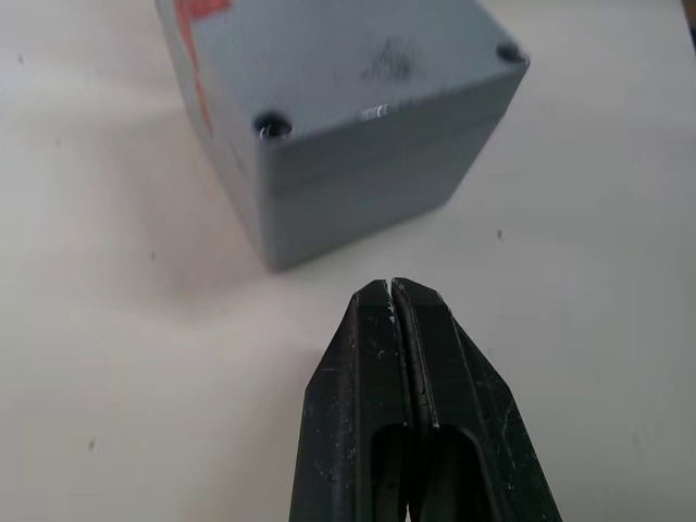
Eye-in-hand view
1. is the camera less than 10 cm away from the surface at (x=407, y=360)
yep
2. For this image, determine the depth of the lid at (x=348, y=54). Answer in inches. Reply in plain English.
The estimated depth of the lid at (x=348, y=54) from the camera is 3.7 in.
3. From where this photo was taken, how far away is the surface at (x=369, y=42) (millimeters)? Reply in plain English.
The surface at (x=369, y=42) is at a depth of 96 mm.
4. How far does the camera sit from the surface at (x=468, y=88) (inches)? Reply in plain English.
From the viewpoint of this photo, the surface at (x=468, y=88) is 3.8 in away.
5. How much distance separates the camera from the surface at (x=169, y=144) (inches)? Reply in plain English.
In camera coordinates, the surface at (x=169, y=144) has a depth of 5.6 in.
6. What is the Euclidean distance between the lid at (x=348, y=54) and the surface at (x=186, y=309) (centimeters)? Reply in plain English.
A string stretched from the lid at (x=348, y=54) to the surface at (x=186, y=309) would measure 7.9 cm.
